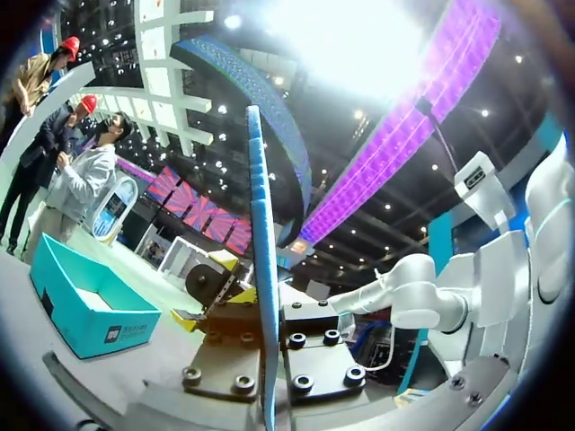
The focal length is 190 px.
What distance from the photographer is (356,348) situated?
3687 millimetres

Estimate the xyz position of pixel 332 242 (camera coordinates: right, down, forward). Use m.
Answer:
(2.023, 1.090, 7.202)

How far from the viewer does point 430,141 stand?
10.771 ft

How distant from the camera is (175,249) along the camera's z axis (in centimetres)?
594.4

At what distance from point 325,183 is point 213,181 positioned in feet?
14.102

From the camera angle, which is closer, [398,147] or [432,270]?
[432,270]

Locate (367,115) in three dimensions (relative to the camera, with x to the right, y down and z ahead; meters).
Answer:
(2.081, -2.414, 3.815)

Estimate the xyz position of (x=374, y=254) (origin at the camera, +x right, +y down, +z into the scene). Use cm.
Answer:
(373.4, 158.8, 687.7)

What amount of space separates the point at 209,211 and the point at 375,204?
5.807 metres

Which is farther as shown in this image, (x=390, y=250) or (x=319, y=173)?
(x=390, y=250)

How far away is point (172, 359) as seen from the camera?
408mm

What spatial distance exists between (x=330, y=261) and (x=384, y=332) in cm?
422.4

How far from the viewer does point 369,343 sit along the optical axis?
140.65 inches

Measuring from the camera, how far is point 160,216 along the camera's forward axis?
630.2cm

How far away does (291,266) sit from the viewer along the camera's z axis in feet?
22.900

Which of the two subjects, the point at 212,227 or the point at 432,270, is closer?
the point at 432,270

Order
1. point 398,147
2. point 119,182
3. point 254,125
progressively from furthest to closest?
1. point 119,182
2. point 398,147
3. point 254,125

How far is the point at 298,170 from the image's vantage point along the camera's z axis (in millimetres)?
4906

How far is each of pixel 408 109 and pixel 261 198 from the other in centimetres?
404.8

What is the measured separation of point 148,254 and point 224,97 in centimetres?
587.9

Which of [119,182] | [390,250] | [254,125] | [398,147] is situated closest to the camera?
[254,125]

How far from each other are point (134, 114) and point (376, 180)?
880.3cm

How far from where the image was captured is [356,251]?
279.97 inches
